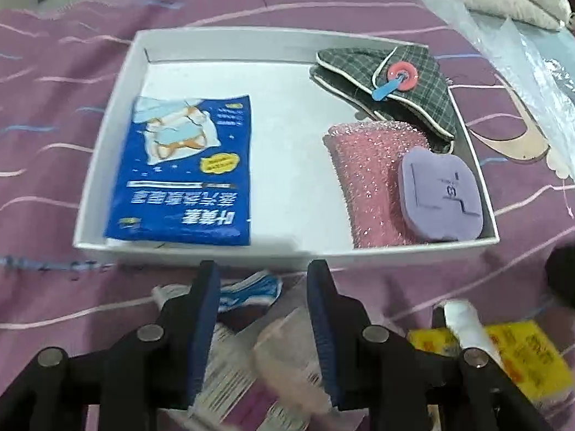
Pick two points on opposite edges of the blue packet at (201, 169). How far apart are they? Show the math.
Physical size ≈ 9.6 cm
Endpoints: (118, 169), (249, 170)
Size in pixels = √((249 − 118)² + (170 − 169)²) = 131 px
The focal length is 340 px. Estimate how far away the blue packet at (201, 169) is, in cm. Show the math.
Distance from the camera = focal length × physical size / size in pixels = 340 × 9.6 / 131 = 24.9 cm
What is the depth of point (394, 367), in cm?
6.4
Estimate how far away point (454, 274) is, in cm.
20.1
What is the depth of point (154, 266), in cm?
19.4
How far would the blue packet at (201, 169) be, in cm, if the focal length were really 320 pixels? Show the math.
Distance from the camera = focal length × physical size / size in pixels = 320 × 9.6 / 131 = 23.5 cm
